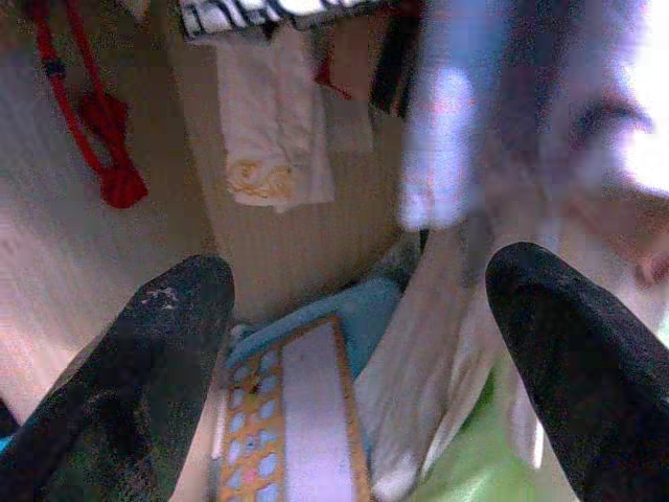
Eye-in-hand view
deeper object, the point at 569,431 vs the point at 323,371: the point at 323,371
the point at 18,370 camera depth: 11.4 inches
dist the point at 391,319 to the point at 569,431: 17.8 inches
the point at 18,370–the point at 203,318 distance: 11.6 inches
